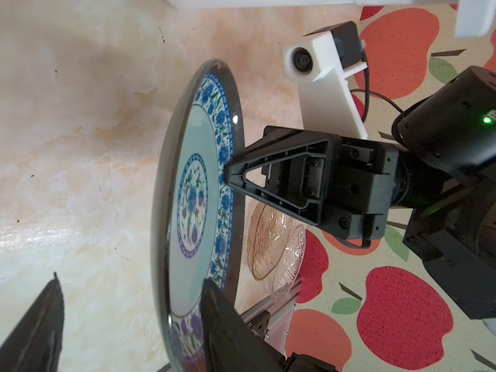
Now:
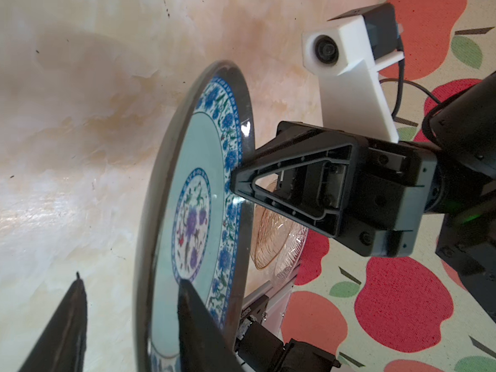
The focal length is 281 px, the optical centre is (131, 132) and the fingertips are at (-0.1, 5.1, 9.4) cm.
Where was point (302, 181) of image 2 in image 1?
[287, 175]
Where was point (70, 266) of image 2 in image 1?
[79, 262]
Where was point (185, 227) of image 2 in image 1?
[187, 202]
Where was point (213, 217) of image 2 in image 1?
[209, 203]
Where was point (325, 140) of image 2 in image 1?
[305, 137]
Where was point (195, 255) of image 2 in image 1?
[195, 232]
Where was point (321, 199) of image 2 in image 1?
[304, 190]
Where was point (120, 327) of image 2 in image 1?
[124, 328]
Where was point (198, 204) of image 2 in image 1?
[198, 186]
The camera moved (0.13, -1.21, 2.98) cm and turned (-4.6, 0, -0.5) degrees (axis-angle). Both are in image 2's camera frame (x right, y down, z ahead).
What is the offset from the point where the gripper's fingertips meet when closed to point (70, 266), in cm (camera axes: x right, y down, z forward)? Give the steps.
In image 1: (79, 262)
Lens distortion: small
Without the rotation = (79, 262) rotated by (4.6, 0, 0.5) degrees = (80, 235)
Shift in y = 235 − 266 = -31 px
Pixels from centre = 235 − 132 = 103 px
Depth = (focal length × move down − pixels from centre × move ahead) / shift = (281 × (-1.21) − 103 × 2.98) / (-31) = (-340.01 − 306.94) / (-31) = -646.95 / (-31) = 20.9 cm
Right of the camera ≈ -4.5 cm
Down from the camera ≈ 9.4 cm
From the fingertips = (right, down, depth) − fingertips = (-4.5, 9.4, 20.9) − (-0.1, 5.1, 9.4) = (-4.4, 4.3, 11.5) cm
Between the fingers? no
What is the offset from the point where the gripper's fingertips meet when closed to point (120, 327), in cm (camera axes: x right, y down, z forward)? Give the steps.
In image 1: (124, 328)
Lens distortion: small
Without the rotation = (124, 328) rotated by (4.6, 0, 0.5) degrees = (123, 296)
Shift in y = 296 − 327 = -31 px
Pixels from centre = 296 − 132 = 164 px
Depth = (focal length × move down − pixels from centre × move ahead) / shift = (281 × (-1.21) − 164 × 2.98) / (-31) = (-340.01 − 488.72) / (-31) = -828.73 / (-31) = 26.7 cm
Right of the camera ≈ -1.1 cm
Down from the camera ≈ 17.4 cm
From the fingertips = (right, down, depth) − fingertips = (-1.1, 17.4, 26.7) − (-0.1, 5.1, 9.4) = (-1.0, 12.3, 17.3) cm
Between the fingers? no
